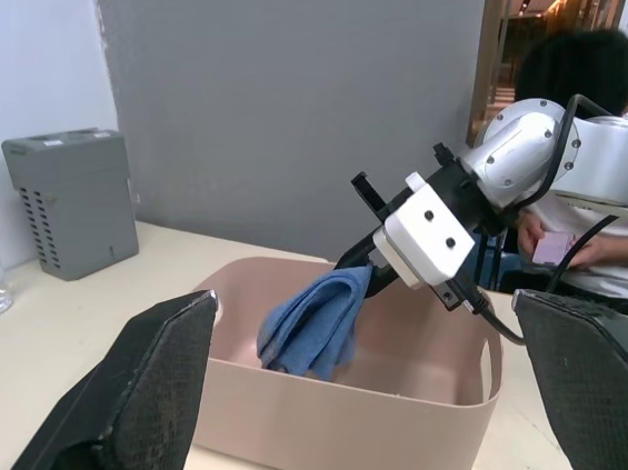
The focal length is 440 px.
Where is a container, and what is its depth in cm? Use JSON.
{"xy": [399, 420], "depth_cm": 25.3}
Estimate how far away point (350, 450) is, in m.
0.279
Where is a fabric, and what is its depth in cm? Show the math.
Pixel: (306, 335)
Endpoints: (276, 308), (353, 324)
Size in pixels = √((353 - 276)² + (324 - 308)²) = 79 px
Physical size ≈ 5.5 cm
Distance from the camera = focal length × physical size / size in pixels = 440 × 5.5 / 79 = 30.6 cm
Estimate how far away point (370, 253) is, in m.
0.313
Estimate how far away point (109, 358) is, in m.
0.068
